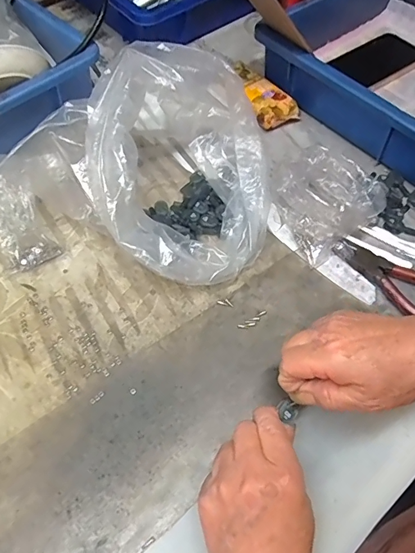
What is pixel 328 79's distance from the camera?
18.18 inches

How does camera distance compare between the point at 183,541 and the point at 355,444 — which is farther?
the point at 355,444

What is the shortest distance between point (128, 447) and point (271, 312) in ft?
0.556

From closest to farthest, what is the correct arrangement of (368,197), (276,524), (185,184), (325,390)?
(276,524) → (325,390) → (368,197) → (185,184)

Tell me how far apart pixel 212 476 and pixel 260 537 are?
1.85 inches

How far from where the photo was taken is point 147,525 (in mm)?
304

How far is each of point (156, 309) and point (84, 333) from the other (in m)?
0.069

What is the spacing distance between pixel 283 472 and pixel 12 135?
43.1cm

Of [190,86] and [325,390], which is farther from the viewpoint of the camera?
[190,86]

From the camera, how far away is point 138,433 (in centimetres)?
33.6

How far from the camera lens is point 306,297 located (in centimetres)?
40.1

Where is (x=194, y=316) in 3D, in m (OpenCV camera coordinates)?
(-0.012, 0.037, 0.392)

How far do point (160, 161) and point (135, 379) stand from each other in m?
0.260

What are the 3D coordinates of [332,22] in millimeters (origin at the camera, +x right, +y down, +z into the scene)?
(191, -388, 642)

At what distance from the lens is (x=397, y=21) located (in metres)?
0.619

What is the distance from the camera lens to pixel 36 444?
13.16 inches

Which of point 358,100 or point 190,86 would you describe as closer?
point 190,86

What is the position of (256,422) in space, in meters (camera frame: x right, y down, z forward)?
(0.035, 0.103, 0.298)

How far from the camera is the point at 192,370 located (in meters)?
0.364

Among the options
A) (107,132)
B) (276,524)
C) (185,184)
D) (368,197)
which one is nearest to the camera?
(276,524)

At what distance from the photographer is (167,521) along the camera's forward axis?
0.305 m

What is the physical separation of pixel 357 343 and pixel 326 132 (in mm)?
337

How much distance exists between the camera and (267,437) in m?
0.283
